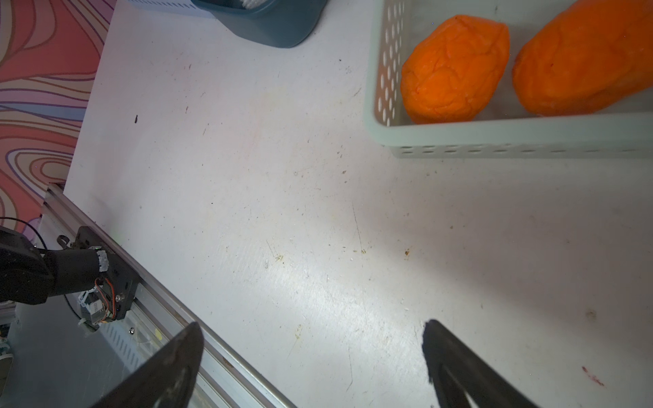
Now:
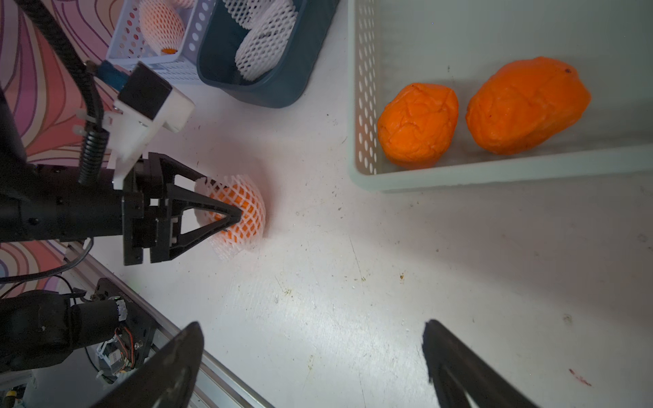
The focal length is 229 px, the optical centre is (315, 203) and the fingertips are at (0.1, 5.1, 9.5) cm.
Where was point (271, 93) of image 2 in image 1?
[275, 24]
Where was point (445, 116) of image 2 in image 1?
[492, 60]
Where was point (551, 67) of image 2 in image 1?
out of view
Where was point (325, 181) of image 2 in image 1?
[331, 139]
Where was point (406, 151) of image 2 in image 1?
[436, 104]
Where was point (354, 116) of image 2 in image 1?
[378, 53]
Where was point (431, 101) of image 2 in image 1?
[477, 40]
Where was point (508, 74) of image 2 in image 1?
[586, 9]
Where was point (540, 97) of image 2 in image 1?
[627, 41]
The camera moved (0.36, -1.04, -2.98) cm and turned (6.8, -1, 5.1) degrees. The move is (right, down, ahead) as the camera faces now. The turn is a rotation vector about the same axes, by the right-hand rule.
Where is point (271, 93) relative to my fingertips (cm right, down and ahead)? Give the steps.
In image 1: (275, 24)
Lens distortion: small, but non-square pixels can throw off triangulation
Depth by eye ≈ 28.0 cm
Right of the camera ≈ -5.3 cm
Down from the camera ≈ -12.6 cm
From the fingertips = (right, down, depth) − fingertips = (-5.3, -12.6, 28.0) − (0.1, 5.1, 9.5) = (-5.4, -17.7, 18.5) cm
Between the fingers? no
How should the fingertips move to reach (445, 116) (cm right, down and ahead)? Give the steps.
In image 1: (492, 60)
Lens distortion: small
Without the rotation = (492, 60) rotated by (-6.8, 1, -5.1) degrees = (475, 80)
Disparity in y = 80 − 116 = -36 px
Pixels from centre = 80 − 203 = -123 px
Depth = (focal length × move down − pixels from centre × move ahead) / disparity = (229 × (-1.04) − (-123) × (-2.98)) / (-36) = (-238.16 − 366.54) / (-36) = -604.7 / (-36) = 16.8 cm
Right of the camera ≈ 9.6 cm
Down from the camera ≈ -6.0 cm
From the fingertips = (right, down, depth) − fingertips = (9.6, -6.0, 16.8) − (0.1, 5.1, 9.5) = (9.5, -11.1, 7.3) cm
Between the fingers? no
